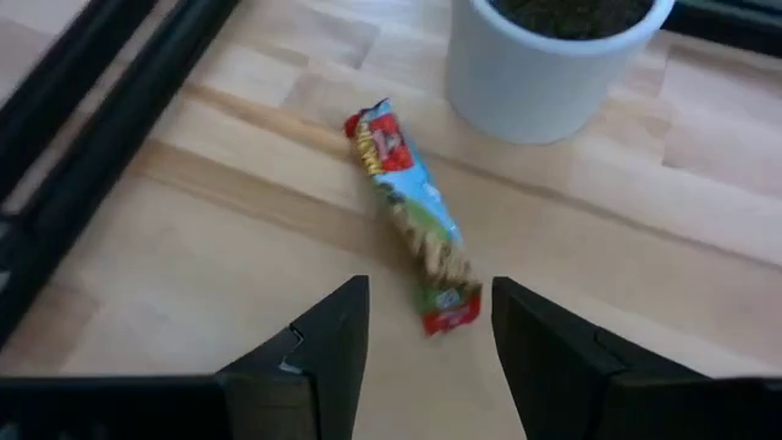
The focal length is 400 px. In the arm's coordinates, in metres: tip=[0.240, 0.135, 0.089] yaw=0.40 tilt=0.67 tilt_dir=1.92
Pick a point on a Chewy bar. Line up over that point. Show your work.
Chewy bar: pixel (449, 298)
Where the gripper would land: (409, 321)
Error right in the picture ≈ 0.018 m
Error up in the picture ≈ 0.009 m
Picture right, in the arm's axes = (cos(yaw), sin(yaw)) = (cos(0.40), sin(0.40)) = (0.921, 0.389)
Picture up, in the arm's axes = (-sin(yaw), cos(yaw)) = (-0.389, 0.921)
Move = error right · picture right + error up · picture up = 0.018 · (0.921, 0.389) + 0.009 · (-0.389, 0.921) = (0.013, 0.015) m
New position = tip + move = (0.240, 0.135) + (0.013, 0.015) = (0.253, 0.150) m
Distance to move = √(0.013² + 0.015²) = 0.01985 m
Lined up already (within 0.02 m)? 0.01985 < 0.02, so yes
